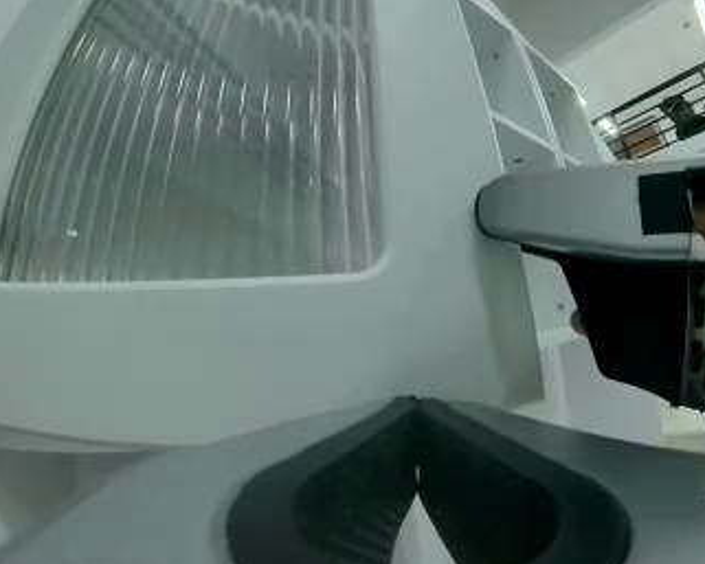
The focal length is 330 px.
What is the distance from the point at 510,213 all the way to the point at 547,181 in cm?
1.8

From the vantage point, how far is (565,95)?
0.68 metres

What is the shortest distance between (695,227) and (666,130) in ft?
15.92

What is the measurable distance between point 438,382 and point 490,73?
2.334ft

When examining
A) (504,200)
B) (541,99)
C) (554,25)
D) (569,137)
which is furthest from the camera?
(554,25)

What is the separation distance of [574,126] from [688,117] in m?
4.31

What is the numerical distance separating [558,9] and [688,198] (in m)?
5.50

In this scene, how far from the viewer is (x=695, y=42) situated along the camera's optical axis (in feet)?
7.77

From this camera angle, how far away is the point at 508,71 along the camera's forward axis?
54.5cm

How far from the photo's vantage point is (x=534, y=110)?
498 mm

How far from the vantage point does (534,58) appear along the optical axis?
1.891 feet

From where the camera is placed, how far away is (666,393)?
0.10 metres

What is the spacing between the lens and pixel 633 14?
2.53 metres

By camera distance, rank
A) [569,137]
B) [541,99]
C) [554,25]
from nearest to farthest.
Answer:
[541,99], [569,137], [554,25]

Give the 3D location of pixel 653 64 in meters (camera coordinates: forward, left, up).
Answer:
(2.982, -4.339, 3.144)

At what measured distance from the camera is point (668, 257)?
6.8 centimetres

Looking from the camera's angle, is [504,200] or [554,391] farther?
[554,391]

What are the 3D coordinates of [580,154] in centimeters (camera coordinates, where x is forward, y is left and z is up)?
(64.8, -55.3, 30.5)

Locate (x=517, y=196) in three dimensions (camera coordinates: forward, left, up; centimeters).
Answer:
(10.5, -5.8, 3.0)

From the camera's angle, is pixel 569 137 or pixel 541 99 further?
pixel 569 137

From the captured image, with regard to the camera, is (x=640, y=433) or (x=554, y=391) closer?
(x=640, y=433)

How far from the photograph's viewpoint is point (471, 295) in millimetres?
134

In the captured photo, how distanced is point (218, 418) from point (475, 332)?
4.08 inches
